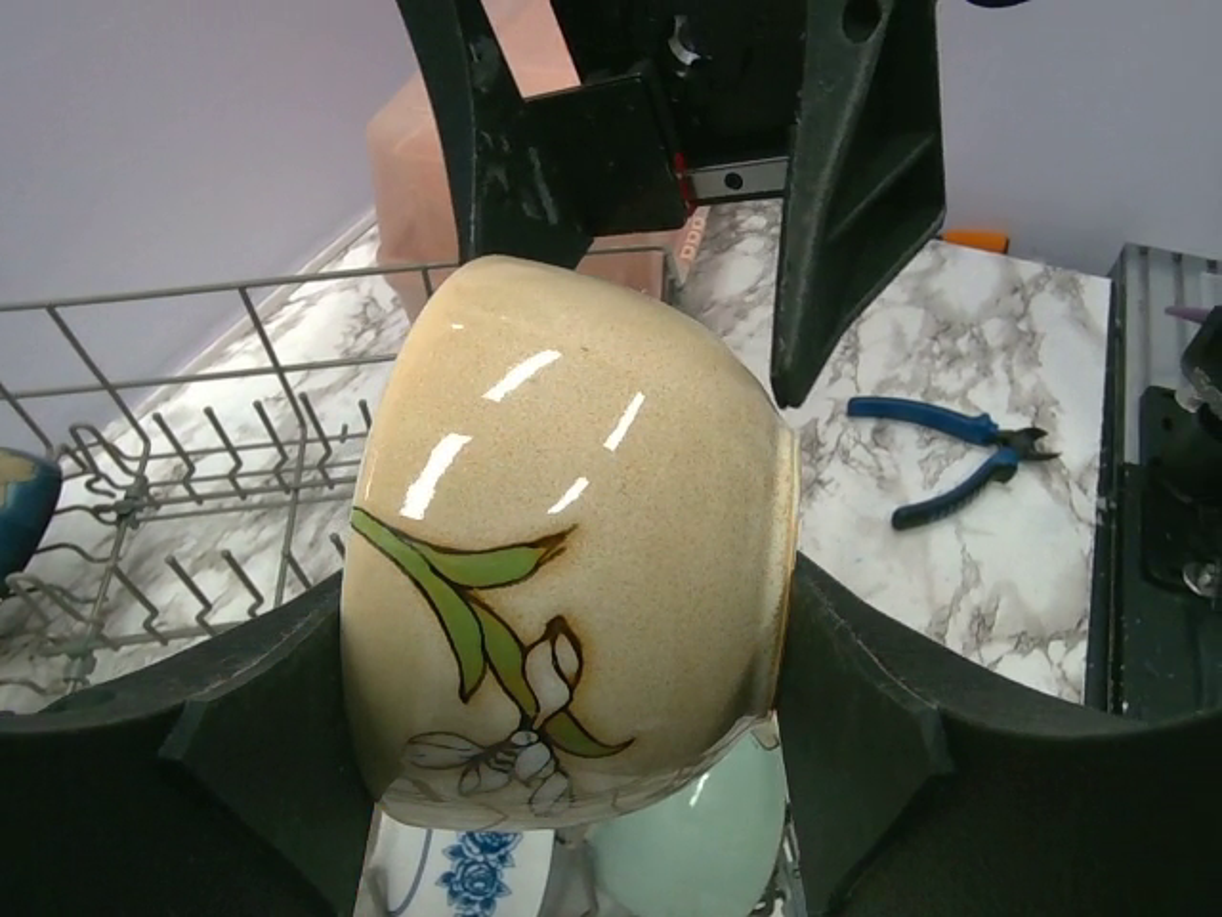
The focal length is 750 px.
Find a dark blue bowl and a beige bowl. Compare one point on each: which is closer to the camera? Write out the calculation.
Dark blue bowl: pixel (31, 482), depth ~ 40.7 cm
Beige bowl: pixel (569, 562), depth ~ 10.7 cm
Depths: 10.7 < 40.7
Closer: beige bowl
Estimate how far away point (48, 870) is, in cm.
5.9
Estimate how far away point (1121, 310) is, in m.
0.68
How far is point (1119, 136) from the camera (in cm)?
66.9
